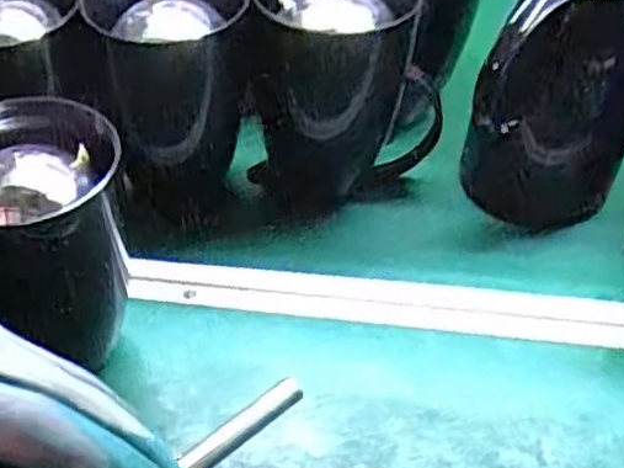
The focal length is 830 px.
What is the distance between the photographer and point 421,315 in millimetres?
702

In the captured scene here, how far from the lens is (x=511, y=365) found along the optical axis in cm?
66.4

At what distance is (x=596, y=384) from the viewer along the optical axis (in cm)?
64.6

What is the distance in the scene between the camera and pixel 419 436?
0.60 meters

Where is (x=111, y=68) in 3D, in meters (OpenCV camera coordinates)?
(-0.156, -0.128, 0.649)

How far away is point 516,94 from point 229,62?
22.9cm

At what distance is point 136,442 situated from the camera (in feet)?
0.78

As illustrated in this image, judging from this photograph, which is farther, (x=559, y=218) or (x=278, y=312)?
(x=559, y=218)

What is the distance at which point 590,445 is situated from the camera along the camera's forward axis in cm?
60.1

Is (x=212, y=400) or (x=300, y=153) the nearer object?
(x=212, y=400)

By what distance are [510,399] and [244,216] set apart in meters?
0.32

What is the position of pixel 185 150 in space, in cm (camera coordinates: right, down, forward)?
(-11.4, -7.3, 74.8)

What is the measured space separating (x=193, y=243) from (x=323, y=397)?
0.27 metres

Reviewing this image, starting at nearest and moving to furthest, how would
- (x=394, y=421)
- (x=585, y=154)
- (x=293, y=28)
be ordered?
(x=394, y=421)
(x=293, y=28)
(x=585, y=154)

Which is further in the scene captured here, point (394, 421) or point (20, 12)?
point (20, 12)

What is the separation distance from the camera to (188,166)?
0.76m

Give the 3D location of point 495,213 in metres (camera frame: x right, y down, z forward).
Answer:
(0.160, -0.015, 0.781)

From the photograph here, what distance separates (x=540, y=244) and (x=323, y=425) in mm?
293

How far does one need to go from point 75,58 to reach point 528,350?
417 millimetres

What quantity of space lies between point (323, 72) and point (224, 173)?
5.24 inches

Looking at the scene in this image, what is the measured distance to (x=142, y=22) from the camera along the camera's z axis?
67.7 centimetres

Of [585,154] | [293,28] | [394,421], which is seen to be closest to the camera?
[394,421]

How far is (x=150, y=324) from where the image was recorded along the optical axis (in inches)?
25.93
